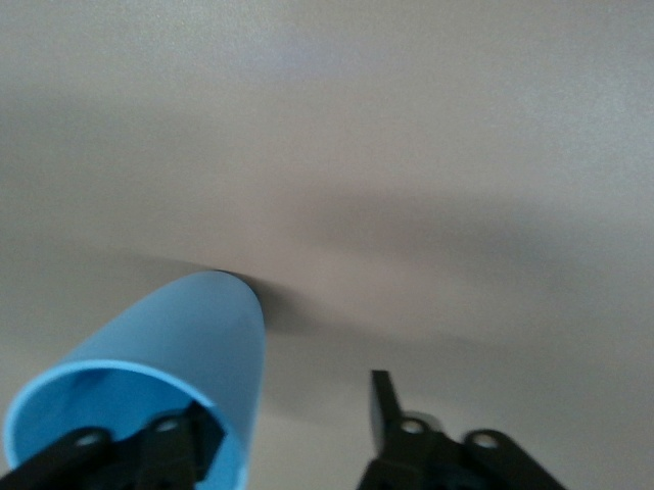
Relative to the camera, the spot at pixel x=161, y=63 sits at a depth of 188 mm.
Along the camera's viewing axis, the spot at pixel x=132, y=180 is 206 mm out.
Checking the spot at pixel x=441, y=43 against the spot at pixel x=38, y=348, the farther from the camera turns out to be the spot at pixel x=38, y=348.
